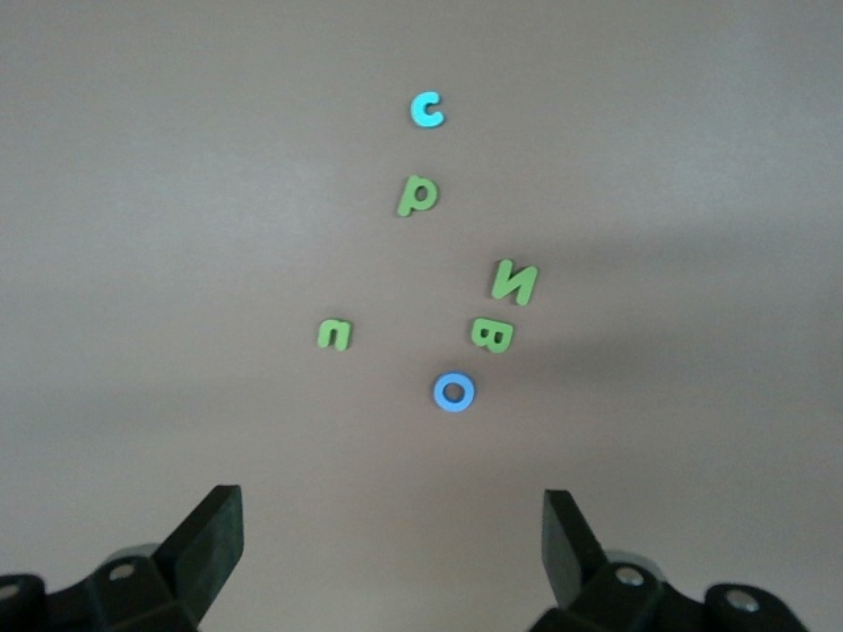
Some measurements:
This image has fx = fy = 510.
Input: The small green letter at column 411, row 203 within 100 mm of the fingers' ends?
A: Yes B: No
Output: B: No
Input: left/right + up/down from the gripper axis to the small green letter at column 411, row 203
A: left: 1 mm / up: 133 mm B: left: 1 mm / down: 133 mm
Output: A: left: 1 mm / up: 133 mm
